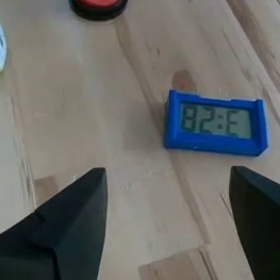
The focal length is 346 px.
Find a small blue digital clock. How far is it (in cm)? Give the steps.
Pixel: (214, 125)
Edges: (165, 118), (266, 128)
Apparent size = √((266 - 165)² + (128 - 118)²) = 101 px
Real size ≈ 6.2 cm
Depth = focal length · real size / apparent size = 346 · 6.2 / 101 = 21.2 cm
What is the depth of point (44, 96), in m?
0.228
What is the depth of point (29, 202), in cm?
19.5
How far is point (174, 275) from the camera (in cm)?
18.5
